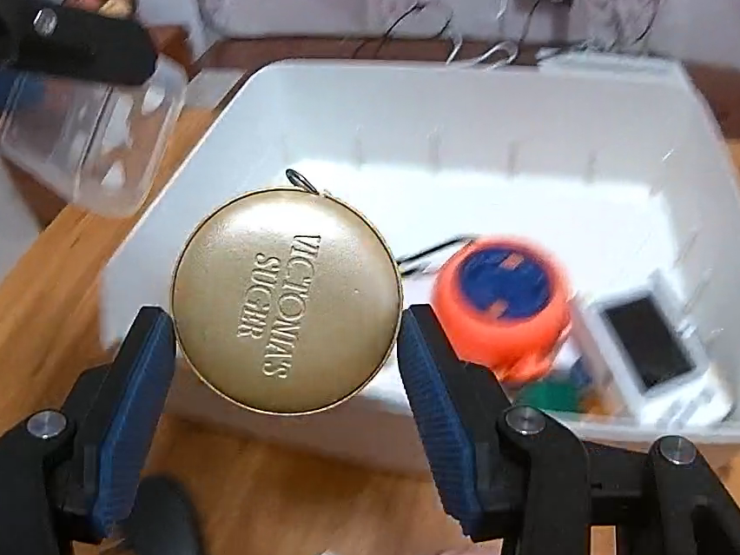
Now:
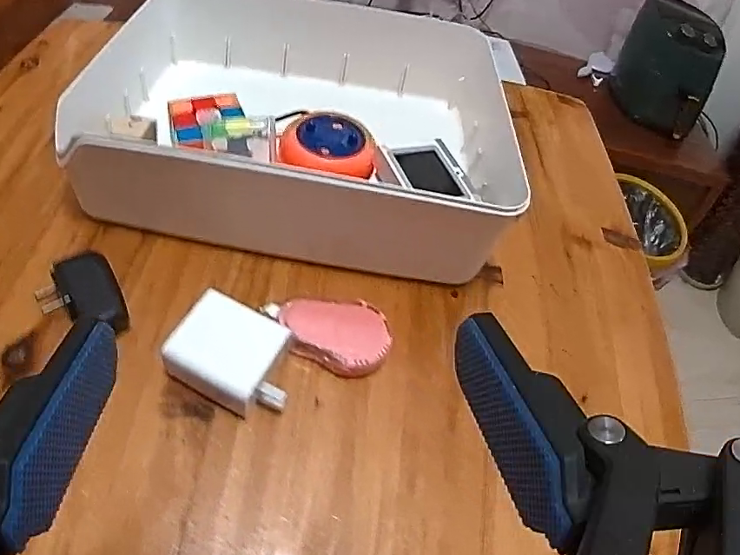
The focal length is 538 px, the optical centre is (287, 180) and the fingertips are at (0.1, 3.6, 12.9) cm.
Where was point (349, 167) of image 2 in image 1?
[533, 335]
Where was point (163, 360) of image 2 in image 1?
out of view
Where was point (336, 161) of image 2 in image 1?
[516, 328]
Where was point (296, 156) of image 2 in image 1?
[460, 327]
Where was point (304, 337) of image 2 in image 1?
out of view
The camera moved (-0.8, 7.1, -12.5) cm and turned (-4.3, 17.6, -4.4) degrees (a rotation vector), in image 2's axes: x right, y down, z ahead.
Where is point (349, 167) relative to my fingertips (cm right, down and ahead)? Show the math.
Same point in image 1: (533, 335)
Lens distortion: too large to triangulate
Estimated depth ≈ 38.8 cm
Right of the camera = (x − centre x) × depth / focal length = (349 − 287) × 38.8 / 538 = 4.5 cm
Down from the camera = (y − centre y) × depth / focal length = (167 − 180) × 38.8 / 538 = -0.9 cm
From the fingertips = (right, down, depth) − fingertips = (4.5, -0.9, 38.8) − (0.1, 3.6, 12.9) = (4.4, -4.5, 25.9) cm
Would closing now pinch that exact spot? no
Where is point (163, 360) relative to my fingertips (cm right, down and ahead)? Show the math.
Same point in image 1: out of view, so can't triangulate
Estimated depth ≈ 27.7 cm
Right of the camera ≈ -6.8 cm
Down from the camera ≈ 9.9 cm
From the fingertips = (right, down, depth) − fingertips = (-6.8, 9.9, 27.7) − (0.1, 3.6, 12.9) = (-6.9, 6.3, 14.8) cm
Would closing now pinch that exact spot? no
